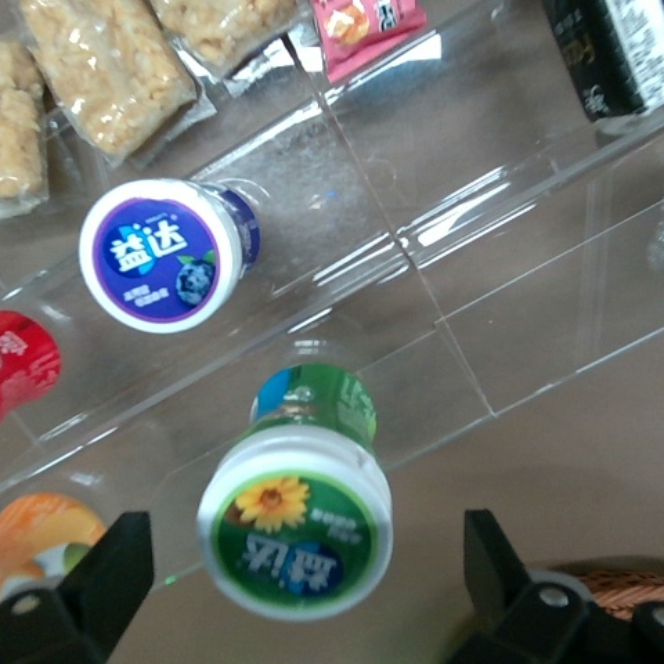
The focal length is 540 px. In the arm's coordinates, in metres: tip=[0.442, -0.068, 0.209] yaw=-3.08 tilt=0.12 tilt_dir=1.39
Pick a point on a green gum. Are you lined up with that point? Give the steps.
Green gum: at (298, 516)
Going straight down, the gripper lands at: (312, 515)
Offset right in the image ≈ -0.003 m
Offset up in the image ≈ 0.006 m
Image right, in the arm's axes = (cos(yaw), sin(yaw)) = (cos(-3.08), sin(-3.08)) = (-0.998, -0.062)
Image up, in the arm's axes = (-sin(yaw), cos(yaw)) = (0.062, -0.998)
Move = offset right × image right + offset up × image up = -0.003 × (-0.998, -0.062) + 0.006 × (0.062, -0.998) = (0.003, -0.006) m
New position = tip + move = (0.442, -0.068) + (0.003, -0.006) = (0.445, -0.074) m
Distance to move = √(0.003² + (-0.006)²) = 0.007 m
Lined up (within 0.02 m)? 0.007 < 0.02, so yes
